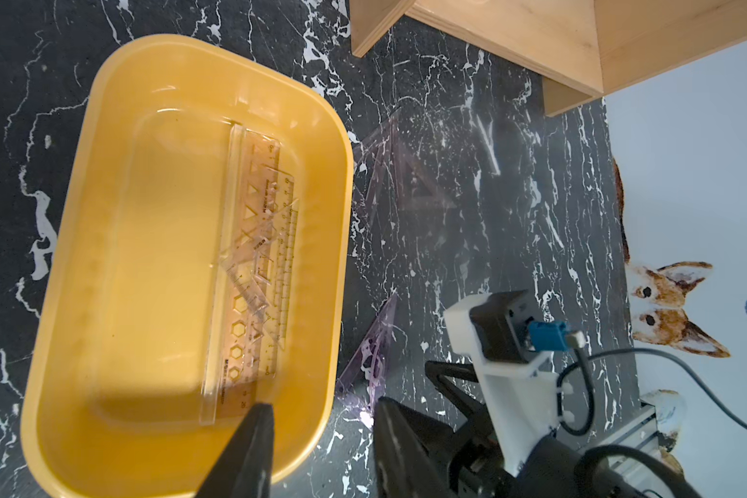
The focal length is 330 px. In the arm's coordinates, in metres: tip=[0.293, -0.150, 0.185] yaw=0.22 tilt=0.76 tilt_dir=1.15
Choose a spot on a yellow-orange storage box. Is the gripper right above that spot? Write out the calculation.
Yellow-orange storage box: at (153, 256)
Where the gripper would land: (213, 333)
Error right in the picture ≈ -0.044 m
Error up in the picture ≈ 0.053 m
Picture right, in the arm's axes = (cos(yaw), sin(yaw)) = (cos(0.22), sin(0.22)) = (0.976, 0.218)
Picture up, in the arm's axes = (-sin(yaw), cos(yaw)) = (-0.218, 0.976)
Move = error right × picture right + error up × picture up = -0.044 × (0.976, 0.218) + 0.053 × (-0.218, 0.976) = (-0.054, 0.042) m
New position = tip + move = (0.293, -0.150) + (-0.054, 0.042) = (0.239, -0.108) m
Distance to move = √((-0.054)² + 0.042²) = 0.068 m
Lined up (within 0.02 m)? 0.068 ≥ 0.02, so no
